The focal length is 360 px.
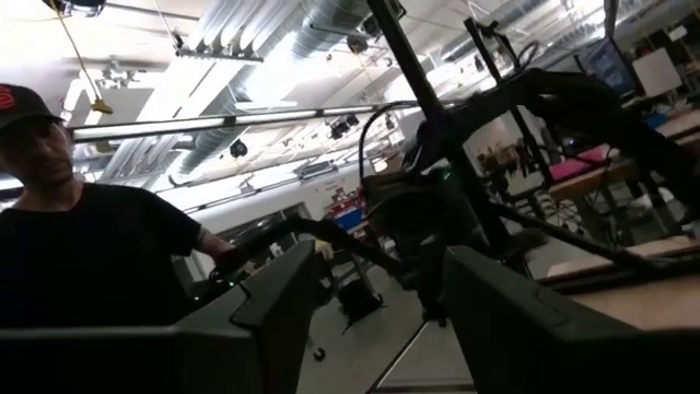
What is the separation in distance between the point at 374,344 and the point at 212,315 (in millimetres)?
3454

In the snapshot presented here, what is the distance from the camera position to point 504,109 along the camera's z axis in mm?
479

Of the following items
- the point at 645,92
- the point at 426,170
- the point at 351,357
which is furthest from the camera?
the point at 351,357

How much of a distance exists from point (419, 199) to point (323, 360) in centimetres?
338.3

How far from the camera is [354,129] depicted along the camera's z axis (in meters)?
5.426

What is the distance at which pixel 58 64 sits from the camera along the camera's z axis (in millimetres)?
2620

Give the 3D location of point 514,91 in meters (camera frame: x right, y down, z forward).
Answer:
(0.228, -0.141, 0.483)

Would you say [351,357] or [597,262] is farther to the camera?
[351,357]

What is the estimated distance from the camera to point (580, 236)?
685 millimetres

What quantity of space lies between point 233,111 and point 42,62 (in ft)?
4.831

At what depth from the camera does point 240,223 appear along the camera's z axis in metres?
5.120

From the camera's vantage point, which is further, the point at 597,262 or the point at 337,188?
the point at 337,188

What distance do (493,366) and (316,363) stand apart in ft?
12.108

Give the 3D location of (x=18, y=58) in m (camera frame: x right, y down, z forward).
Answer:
(-2.275, -0.935, 2.433)

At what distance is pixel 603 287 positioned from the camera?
67.3 cm

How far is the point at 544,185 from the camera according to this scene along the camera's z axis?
1987mm

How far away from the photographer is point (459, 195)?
439mm
